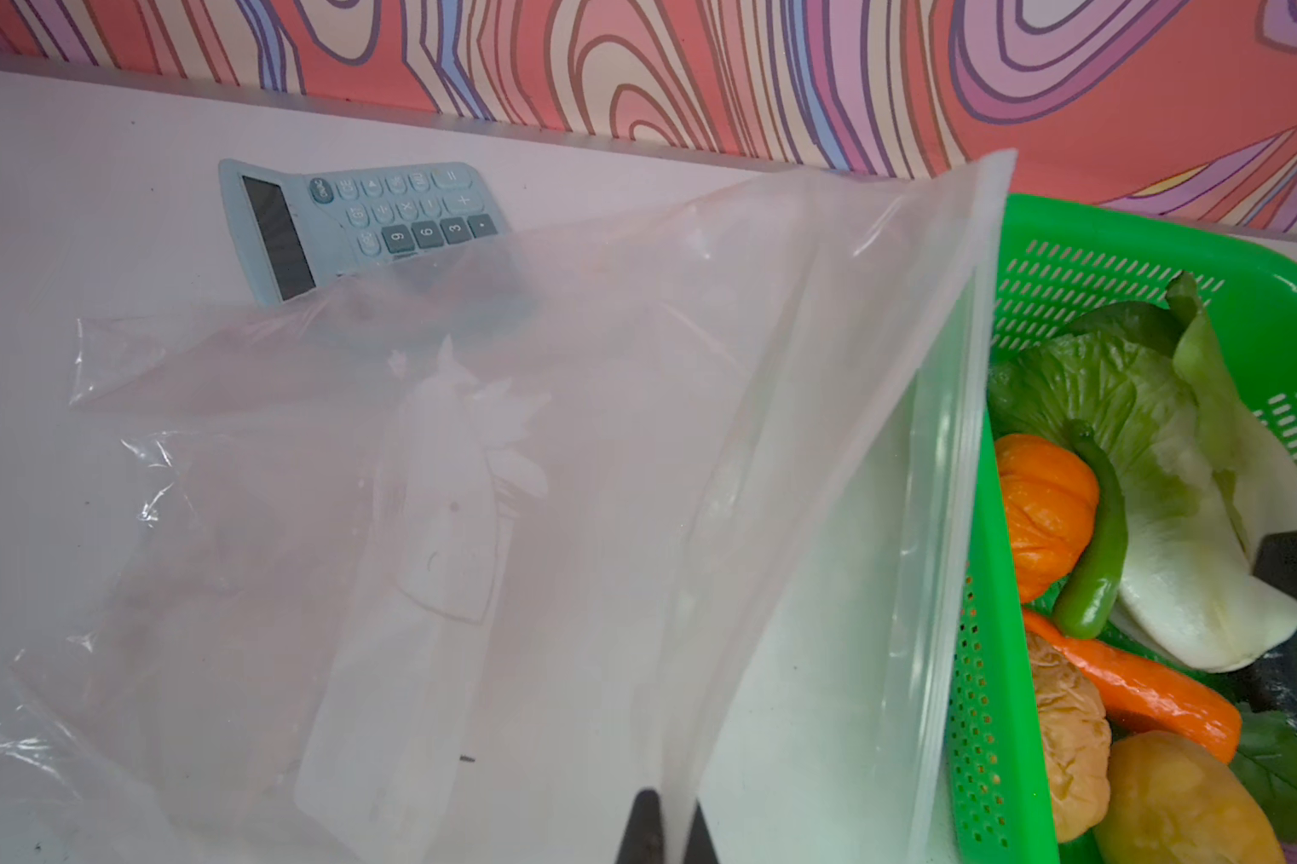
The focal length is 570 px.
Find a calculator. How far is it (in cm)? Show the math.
Location: (312, 225)
Edge pixels: (232, 237), (466, 164)
Size in pixels = sqrt((466 - 232)^2 + (237 - 164)^2) = 245 px
True size: about 14.5 cm
Distance from the camera = focal length * true size / size in pixels = 570 * 14.5 / 245 = 33.7 cm
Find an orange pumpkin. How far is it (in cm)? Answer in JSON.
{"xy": [1051, 487], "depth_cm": 26.9}
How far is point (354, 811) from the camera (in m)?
0.247
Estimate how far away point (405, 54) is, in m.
0.404
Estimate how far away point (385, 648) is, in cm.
27.3
